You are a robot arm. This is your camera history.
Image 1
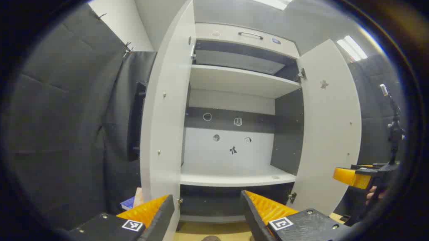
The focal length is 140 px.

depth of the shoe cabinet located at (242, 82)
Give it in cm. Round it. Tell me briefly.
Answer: I'd estimate 62 centimetres.
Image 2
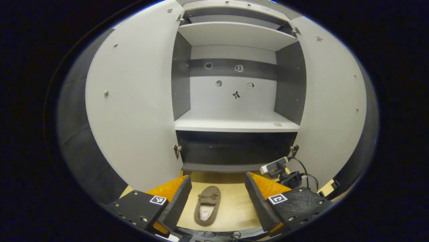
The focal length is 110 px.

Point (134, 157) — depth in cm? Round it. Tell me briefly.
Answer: Roughly 16 centimetres.
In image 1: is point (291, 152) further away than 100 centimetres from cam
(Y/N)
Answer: N.
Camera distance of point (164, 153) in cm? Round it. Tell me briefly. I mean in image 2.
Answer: Somewhere near 28 centimetres.
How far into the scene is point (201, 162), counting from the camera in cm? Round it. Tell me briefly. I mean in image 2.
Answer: Its depth is about 44 centimetres.
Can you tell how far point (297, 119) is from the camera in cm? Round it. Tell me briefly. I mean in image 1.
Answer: It's roughly 56 centimetres from the lens.
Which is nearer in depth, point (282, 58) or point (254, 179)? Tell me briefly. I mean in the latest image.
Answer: Point (254, 179) sits closer.
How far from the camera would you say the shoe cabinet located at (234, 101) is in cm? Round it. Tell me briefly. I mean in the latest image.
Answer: 59 centimetres from the camera.
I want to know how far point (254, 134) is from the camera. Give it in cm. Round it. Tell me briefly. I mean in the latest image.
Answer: The camera is 64 centimetres from point (254, 134).
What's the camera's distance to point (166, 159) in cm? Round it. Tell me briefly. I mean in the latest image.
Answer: Depth: 29 centimetres.
